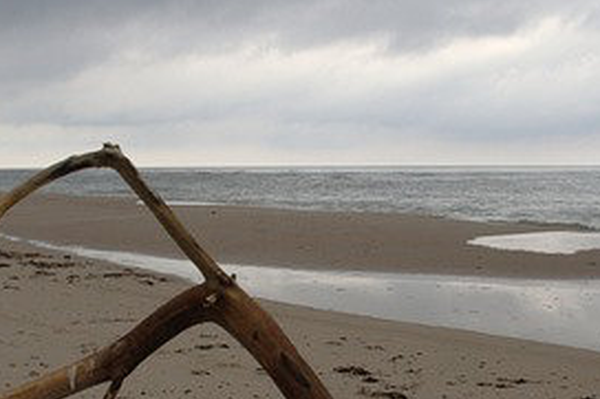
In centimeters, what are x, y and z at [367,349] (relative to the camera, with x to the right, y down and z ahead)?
(75, 169, 944)

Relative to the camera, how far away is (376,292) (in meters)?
14.6

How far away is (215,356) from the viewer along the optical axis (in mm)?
8671

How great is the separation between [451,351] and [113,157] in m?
6.69

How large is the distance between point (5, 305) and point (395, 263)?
387 inches

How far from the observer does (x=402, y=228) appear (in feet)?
84.8

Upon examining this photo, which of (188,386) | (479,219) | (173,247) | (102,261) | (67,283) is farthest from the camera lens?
(479,219)

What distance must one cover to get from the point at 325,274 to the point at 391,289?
2294 millimetres

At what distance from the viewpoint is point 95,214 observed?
30.1m

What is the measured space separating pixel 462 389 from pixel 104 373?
4.77 m

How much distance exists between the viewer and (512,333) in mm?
11016

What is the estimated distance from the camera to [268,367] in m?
3.60

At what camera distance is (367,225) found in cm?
2638

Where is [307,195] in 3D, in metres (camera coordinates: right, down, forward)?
(0.43, -0.20, 51.44)

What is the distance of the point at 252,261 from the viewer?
62.3 feet

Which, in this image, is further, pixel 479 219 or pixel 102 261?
pixel 479 219

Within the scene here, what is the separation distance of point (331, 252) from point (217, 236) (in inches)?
164

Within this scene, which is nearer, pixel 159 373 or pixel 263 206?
pixel 159 373

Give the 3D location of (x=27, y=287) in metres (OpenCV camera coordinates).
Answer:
(-4.13, 1.34, 12.53)

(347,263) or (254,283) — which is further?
(347,263)

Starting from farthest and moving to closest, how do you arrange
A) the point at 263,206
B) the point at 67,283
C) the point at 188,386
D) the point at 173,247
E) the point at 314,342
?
the point at 263,206 → the point at 173,247 → the point at 67,283 → the point at 314,342 → the point at 188,386

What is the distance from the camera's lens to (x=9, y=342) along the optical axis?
347 inches

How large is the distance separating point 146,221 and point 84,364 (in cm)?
2417
